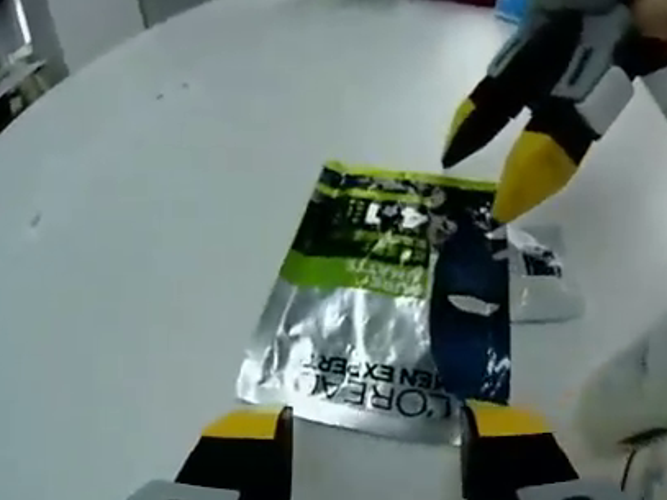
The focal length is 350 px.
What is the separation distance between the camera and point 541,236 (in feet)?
0.594

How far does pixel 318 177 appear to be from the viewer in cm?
22.5

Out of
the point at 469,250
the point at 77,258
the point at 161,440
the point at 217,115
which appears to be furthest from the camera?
the point at 217,115

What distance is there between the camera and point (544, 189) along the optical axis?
0.138 metres

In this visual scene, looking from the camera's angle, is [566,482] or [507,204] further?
[507,204]

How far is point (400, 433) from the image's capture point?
0.413ft

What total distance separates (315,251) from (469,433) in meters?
0.124

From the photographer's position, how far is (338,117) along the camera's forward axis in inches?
10.73

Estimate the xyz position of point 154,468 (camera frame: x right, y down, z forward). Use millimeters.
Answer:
(-84, 97, 119)

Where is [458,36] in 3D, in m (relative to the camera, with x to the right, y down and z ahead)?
(0.179, -0.323, 0.428)

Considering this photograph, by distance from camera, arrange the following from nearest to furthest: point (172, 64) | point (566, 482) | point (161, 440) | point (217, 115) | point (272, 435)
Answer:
point (566, 482)
point (272, 435)
point (161, 440)
point (217, 115)
point (172, 64)

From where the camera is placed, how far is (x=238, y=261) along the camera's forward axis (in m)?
0.187

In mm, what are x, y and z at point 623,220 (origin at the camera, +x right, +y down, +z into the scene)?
(208, -23, 186)

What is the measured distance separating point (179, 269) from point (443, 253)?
148 mm

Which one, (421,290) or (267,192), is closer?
(421,290)

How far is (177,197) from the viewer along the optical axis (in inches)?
8.89

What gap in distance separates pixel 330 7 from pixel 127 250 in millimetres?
616

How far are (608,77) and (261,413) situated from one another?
190mm

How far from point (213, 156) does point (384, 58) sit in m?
0.238

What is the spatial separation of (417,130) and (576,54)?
0.478 feet

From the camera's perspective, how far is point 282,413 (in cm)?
10.0

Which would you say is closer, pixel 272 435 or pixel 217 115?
pixel 272 435

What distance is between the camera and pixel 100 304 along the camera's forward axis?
176 mm
